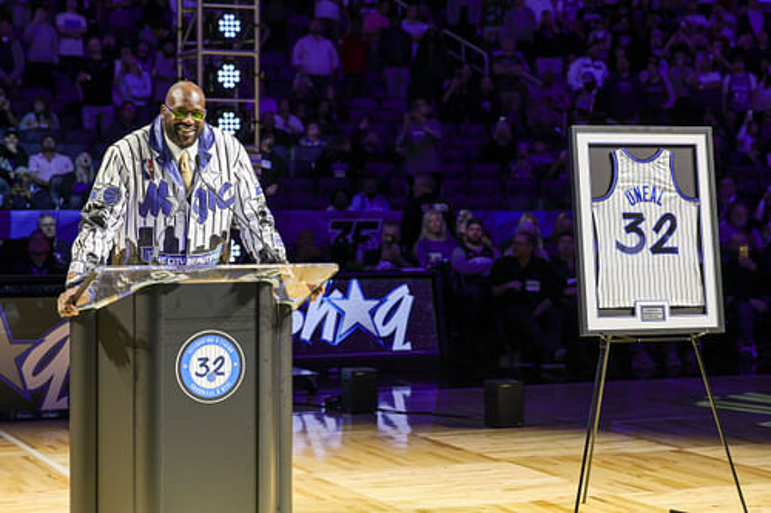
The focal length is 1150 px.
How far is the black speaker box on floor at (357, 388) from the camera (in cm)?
818.0
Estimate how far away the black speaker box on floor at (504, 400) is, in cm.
757.8
